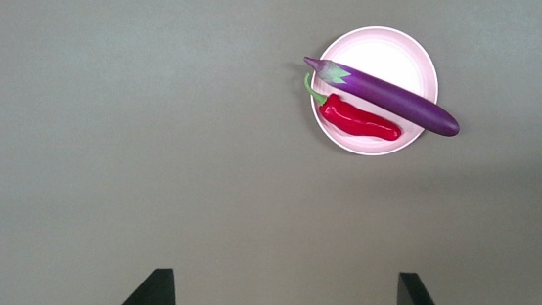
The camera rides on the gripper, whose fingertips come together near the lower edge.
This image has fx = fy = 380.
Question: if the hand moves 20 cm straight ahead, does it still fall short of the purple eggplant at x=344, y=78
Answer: Yep.

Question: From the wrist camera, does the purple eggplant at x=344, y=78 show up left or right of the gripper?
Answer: Right.

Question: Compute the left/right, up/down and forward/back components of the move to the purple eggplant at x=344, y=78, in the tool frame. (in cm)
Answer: 6.0 cm right, then 13.4 cm up, then 40.3 cm forward.

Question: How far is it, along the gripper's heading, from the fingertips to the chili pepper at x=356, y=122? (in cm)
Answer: 42.5 cm.

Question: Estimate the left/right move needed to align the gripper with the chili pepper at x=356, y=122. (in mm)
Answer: 80 mm right.

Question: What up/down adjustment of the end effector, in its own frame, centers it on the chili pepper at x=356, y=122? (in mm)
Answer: 70 mm up.

